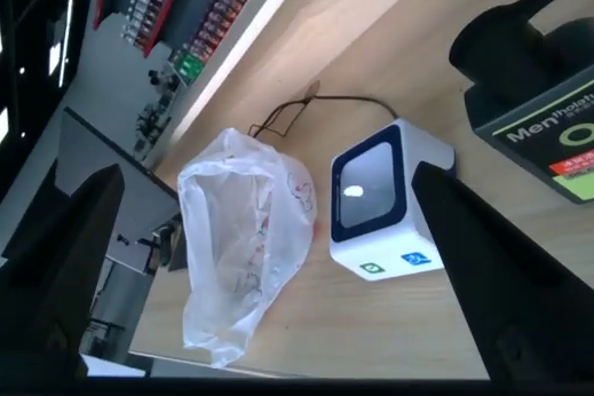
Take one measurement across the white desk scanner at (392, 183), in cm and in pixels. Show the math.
Real span ≈ 13.3 cm
Opposite edges: (390, 277), (395, 121)
Apparent span = √((395 − 390)² + (277 − 121)²) = 156 px
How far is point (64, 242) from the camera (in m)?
0.085
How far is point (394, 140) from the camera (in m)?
0.308
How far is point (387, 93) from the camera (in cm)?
46.9
